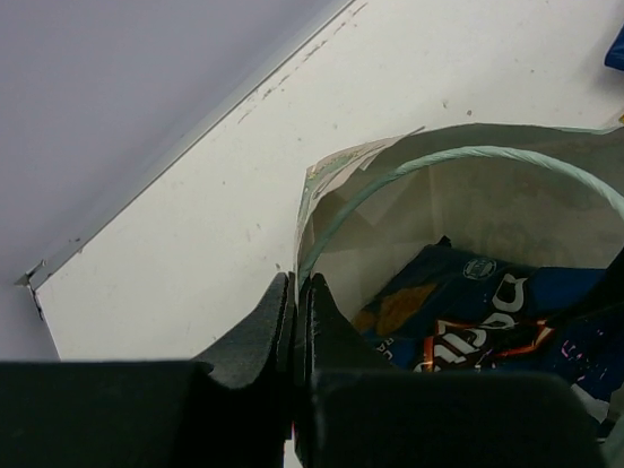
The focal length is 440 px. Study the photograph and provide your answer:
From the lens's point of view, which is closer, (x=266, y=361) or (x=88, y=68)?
(x=266, y=361)

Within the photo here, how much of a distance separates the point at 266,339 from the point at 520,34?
0.47 meters

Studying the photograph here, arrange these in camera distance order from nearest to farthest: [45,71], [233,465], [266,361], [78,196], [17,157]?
[233,465] < [266,361] < [45,71] < [17,157] < [78,196]

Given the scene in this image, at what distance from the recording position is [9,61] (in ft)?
1.34

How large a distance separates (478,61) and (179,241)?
39.4 cm

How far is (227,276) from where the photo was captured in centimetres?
50.5

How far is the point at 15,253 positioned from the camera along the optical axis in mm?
598

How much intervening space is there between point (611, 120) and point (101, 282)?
1.961 feet

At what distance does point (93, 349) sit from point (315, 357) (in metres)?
0.56

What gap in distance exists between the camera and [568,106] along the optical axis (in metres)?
0.41

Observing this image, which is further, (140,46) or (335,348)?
(140,46)

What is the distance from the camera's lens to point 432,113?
0.46 m

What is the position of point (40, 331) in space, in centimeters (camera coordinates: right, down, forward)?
(-37.2, 13.4, 60.6)

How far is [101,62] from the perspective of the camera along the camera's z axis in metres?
0.46

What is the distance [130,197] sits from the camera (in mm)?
590

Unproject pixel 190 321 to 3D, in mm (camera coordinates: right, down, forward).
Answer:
(-140, 101, 510)

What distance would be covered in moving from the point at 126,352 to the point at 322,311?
1.624 ft

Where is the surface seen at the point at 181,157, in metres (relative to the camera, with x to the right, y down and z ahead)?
(-0.168, -0.098, 0.569)

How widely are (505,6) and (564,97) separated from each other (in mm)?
122

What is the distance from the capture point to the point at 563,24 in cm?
42.4

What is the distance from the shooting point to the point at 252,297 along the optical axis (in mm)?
487

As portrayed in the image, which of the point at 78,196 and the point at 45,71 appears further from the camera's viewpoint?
the point at 78,196

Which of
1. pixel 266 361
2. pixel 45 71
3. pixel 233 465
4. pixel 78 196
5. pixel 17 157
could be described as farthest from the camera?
pixel 78 196
